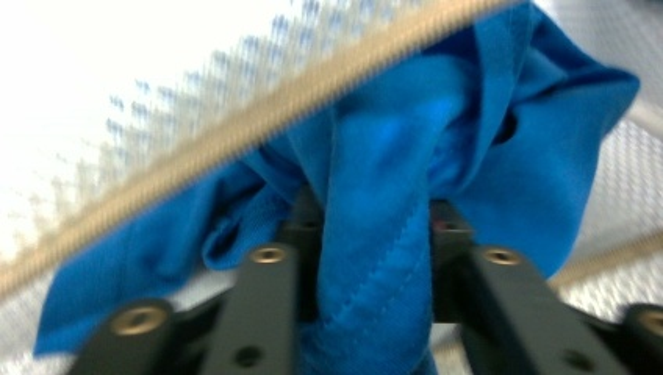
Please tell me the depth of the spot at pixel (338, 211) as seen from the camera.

2.9 inches

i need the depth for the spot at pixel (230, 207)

5.6 inches

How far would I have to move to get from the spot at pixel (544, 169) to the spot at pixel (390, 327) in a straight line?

2.9 inches

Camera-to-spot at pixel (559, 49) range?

5.0 inches

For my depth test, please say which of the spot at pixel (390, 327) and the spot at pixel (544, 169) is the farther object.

the spot at pixel (544, 169)

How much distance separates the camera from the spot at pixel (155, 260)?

5.1 inches

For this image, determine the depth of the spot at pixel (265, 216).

5.0 inches

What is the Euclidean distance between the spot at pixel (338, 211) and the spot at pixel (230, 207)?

3.2 inches

